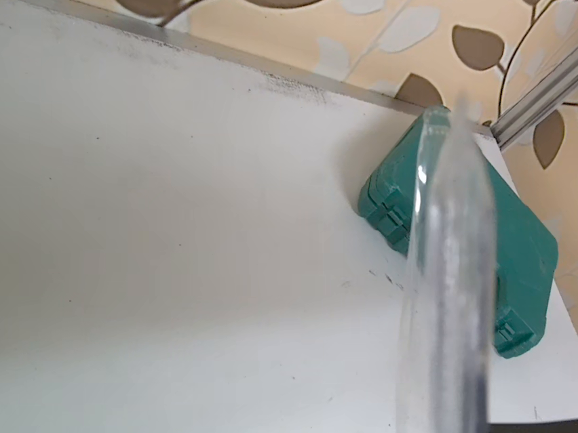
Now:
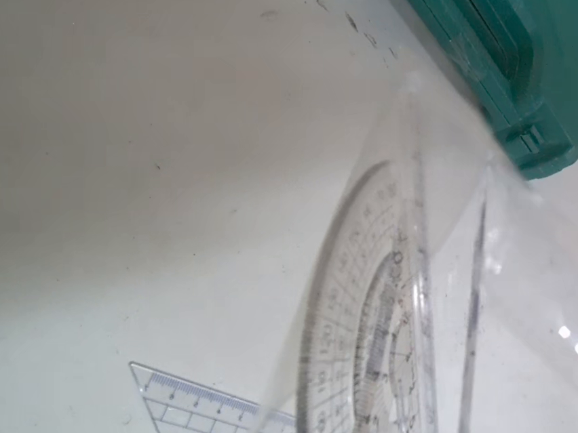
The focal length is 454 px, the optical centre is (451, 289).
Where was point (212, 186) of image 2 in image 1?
[319, 385]
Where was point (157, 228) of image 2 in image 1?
[293, 413]
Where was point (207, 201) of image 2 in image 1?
[317, 395]
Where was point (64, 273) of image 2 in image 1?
out of view
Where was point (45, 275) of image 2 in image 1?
out of view
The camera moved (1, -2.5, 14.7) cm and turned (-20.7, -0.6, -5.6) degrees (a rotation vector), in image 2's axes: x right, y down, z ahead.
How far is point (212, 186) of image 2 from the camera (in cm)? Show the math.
Match in image 1: (319, 385)
Lens distortion: small, but non-square pixels can throw off triangulation
Estimated depth ≈ 20.7 cm
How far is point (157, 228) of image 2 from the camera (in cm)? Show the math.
Match in image 1: (293, 413)
Lens distortion: small, but non-square pixels can throw off triangulation
Estimated depth ≈ 19.0 cm
